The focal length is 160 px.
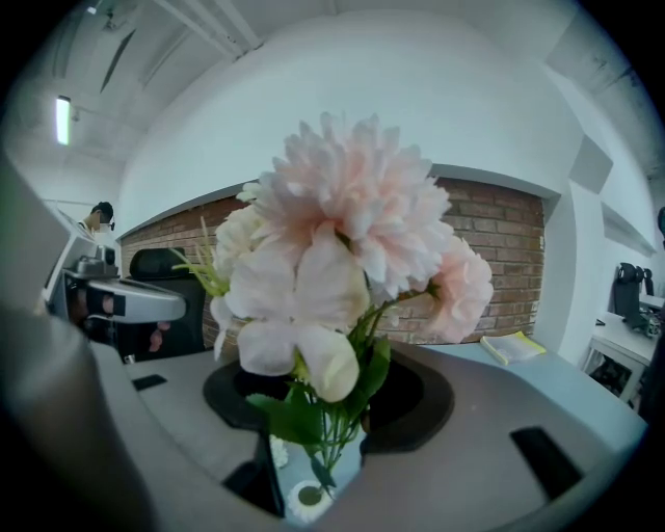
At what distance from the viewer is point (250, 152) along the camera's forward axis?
55.4 cm

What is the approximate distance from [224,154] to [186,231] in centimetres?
67.9

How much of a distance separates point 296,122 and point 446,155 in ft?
1.85

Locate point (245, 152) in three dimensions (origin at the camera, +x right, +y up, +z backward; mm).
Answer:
(-371, 482, -562)

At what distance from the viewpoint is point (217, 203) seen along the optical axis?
78.3 cm

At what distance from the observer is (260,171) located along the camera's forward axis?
54.6 centimetres

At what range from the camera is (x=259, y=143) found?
543 mm

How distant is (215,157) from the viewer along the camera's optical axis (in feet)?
2.01

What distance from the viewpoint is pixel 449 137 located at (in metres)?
0.37

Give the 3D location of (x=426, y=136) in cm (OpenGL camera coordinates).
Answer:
(32.1, 41.6, -39.2)

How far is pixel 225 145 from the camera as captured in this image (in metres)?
0.59

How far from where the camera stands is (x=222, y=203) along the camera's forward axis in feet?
2.53

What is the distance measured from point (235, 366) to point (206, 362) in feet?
0.05

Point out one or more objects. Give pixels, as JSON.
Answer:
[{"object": "green stems", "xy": [330, 435]}]
